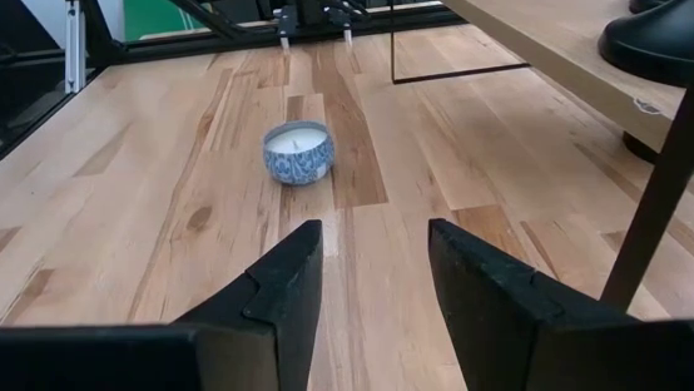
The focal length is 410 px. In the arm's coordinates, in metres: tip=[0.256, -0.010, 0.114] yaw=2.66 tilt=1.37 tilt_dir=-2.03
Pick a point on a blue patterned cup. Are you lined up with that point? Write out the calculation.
Blue patterned cup: at (298, 144)
Going straight down, the gripper lands: below the image
Gap right in the image ≈ -0.063 m
Gap up in the image ≈ 0.231 m
Image right, in the arm's axes = (cos(yaw), sin(yaw)) = (cos(2.66), sin(2.66)) = (-0.886, 0.463)
Image up, in the arm's axes = (-sin(yaw), cos(yaw)) = (-0.463, -0.886)
Move = gap right × image right + gap up × image up = -0.063 × (-0.886, 0.463) + 0.231 × (-0.463, -0.886) = (-0.051, -0.234) m
Goal = tip + move = (0.256, -0.010) + (-0.051, -0.234) = (0.205, -0.244) m
Length of the move = √((-0.051)² + (-0.234)²) = 0.239 m
Lined up (within 0.02 m)? 0.239 ≥ 0.02, so no
